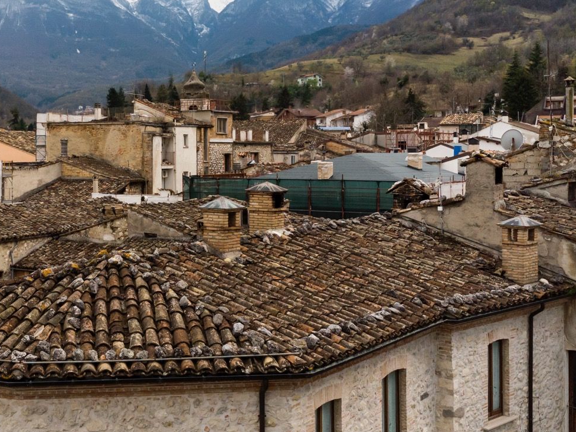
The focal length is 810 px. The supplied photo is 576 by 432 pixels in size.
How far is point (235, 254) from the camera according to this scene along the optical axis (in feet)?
44.0

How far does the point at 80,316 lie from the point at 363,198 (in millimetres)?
18121

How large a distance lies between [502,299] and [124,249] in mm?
7751

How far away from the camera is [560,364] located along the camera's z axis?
53.2ft

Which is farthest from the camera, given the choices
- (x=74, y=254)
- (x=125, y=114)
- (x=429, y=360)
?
(x=125, y=114)

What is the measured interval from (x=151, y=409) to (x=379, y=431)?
12.7 ft

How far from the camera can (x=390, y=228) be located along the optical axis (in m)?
17.1

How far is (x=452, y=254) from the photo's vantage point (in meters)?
16.1

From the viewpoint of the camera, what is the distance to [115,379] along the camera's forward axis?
9.00 metres

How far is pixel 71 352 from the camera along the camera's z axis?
29.6ft

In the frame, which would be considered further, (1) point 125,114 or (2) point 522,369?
(1) point 125,114

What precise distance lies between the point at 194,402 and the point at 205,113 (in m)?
48.7

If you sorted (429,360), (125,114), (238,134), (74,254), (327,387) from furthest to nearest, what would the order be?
(238,134) > (125,114) > (74,254) > (429,360) > (327,387)

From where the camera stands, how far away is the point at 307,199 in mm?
28222

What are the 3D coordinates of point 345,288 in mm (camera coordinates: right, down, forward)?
(873, 1122, 12692)

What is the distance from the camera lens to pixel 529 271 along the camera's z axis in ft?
49.8

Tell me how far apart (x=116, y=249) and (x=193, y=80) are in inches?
1945

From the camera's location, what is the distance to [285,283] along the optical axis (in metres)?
12.4

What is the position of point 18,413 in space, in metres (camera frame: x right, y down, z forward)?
(-3.11, 2.29, 9.15)

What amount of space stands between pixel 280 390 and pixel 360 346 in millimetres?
1284

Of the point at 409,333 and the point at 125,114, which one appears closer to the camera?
the point at 409,333

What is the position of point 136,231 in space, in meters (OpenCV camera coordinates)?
(-4.12, 0.41, 21.76)

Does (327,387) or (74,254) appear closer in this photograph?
(327,387)
